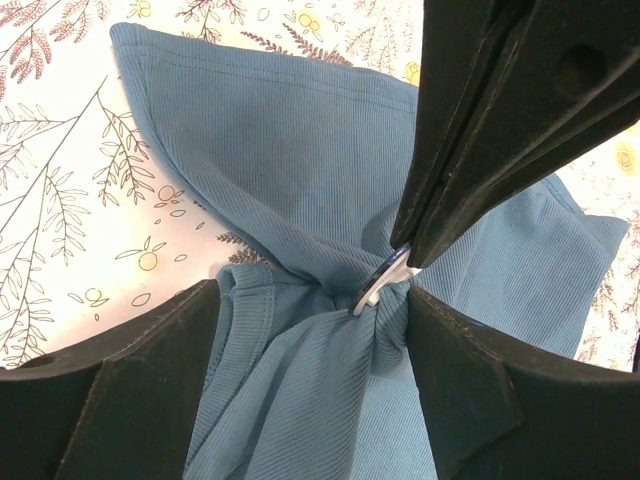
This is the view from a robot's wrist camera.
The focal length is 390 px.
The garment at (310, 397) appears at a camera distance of 14.5 cm.
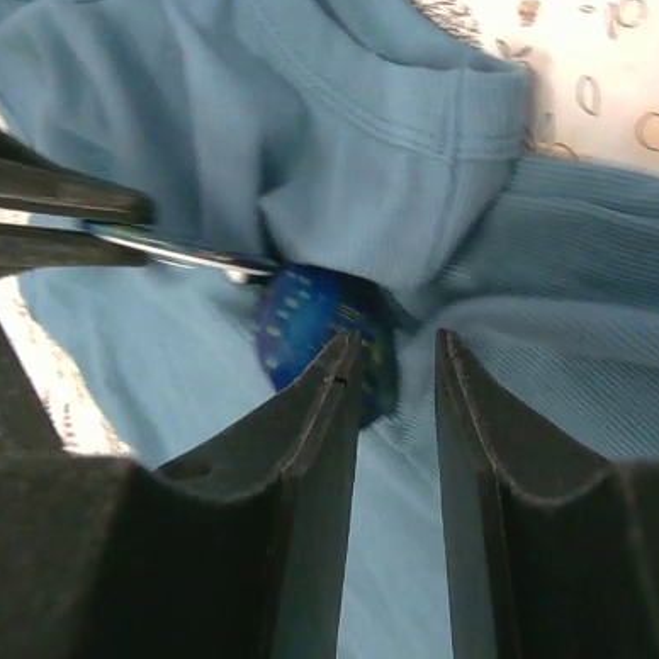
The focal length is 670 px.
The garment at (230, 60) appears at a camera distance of 19.9 cm.
